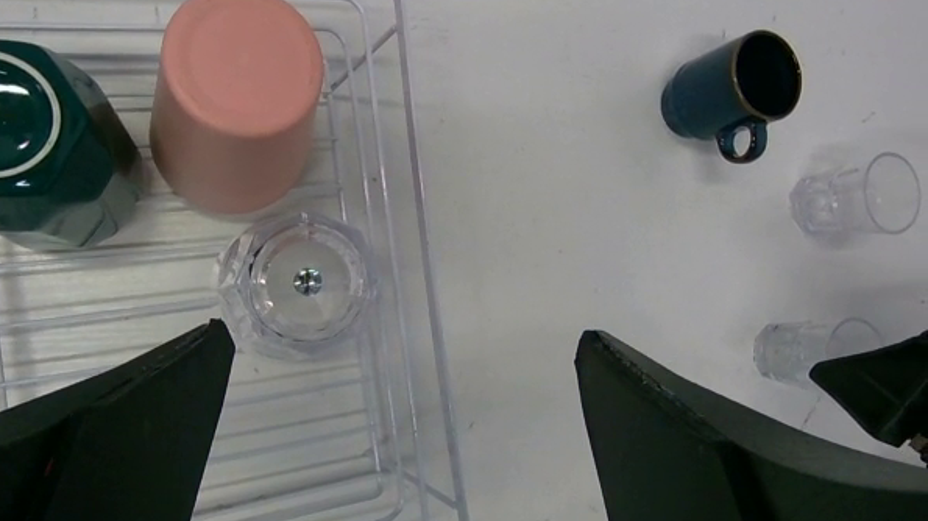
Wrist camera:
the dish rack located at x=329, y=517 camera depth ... 15 inches
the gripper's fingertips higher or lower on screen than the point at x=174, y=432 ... higher
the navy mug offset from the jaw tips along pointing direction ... 11 inches
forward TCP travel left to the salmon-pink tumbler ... 5 inches
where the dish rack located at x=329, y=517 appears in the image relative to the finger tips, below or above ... below
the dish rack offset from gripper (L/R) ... left: 2 inches
